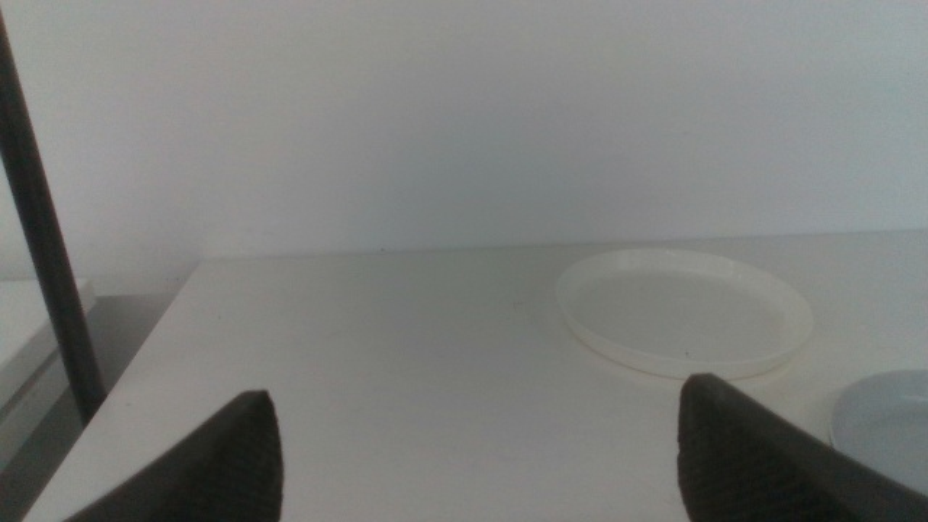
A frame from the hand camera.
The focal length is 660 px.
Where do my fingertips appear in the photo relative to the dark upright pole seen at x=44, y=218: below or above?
below
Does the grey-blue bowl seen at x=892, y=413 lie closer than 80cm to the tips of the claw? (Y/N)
Y
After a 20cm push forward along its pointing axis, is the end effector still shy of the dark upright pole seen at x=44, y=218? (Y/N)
Y
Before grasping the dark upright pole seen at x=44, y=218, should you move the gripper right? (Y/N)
N
